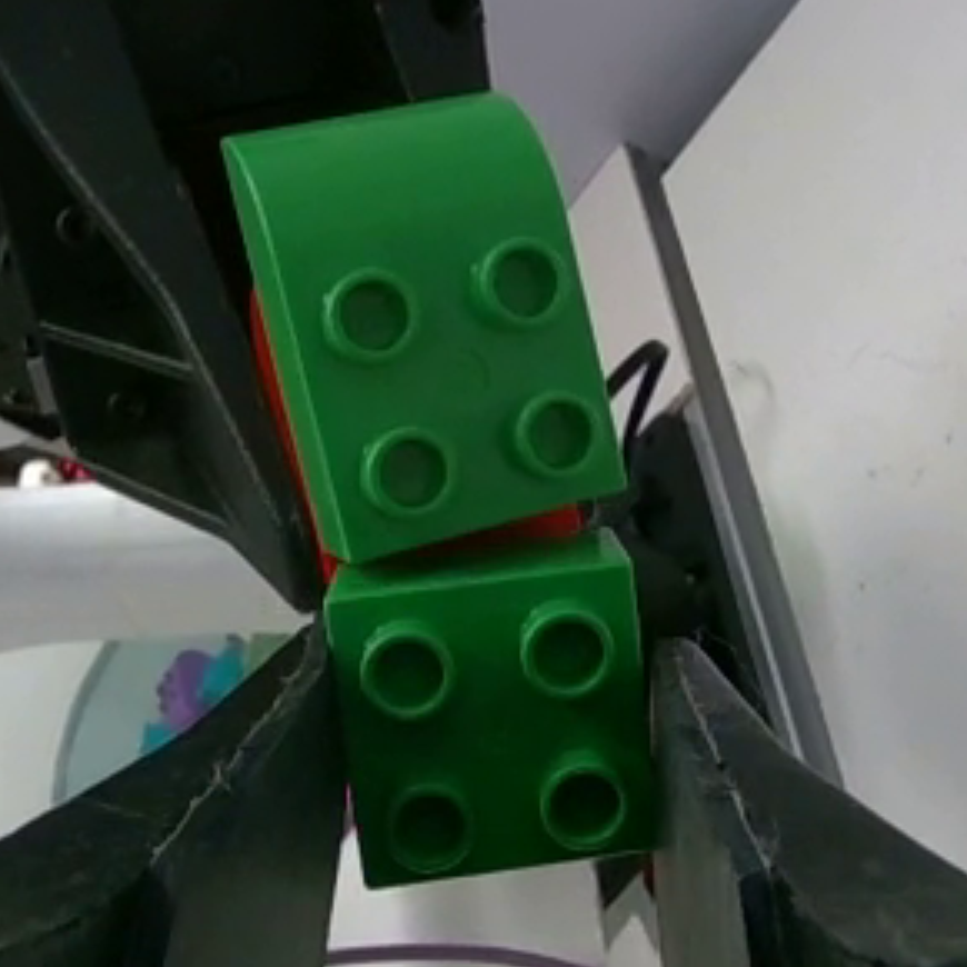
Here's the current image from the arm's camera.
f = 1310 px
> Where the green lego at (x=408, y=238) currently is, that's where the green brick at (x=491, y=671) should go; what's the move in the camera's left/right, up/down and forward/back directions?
Left 0.9 centimeters, up 4.5 centimeters, back 0.0 centimeters.
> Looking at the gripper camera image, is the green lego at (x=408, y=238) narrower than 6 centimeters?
Yes.
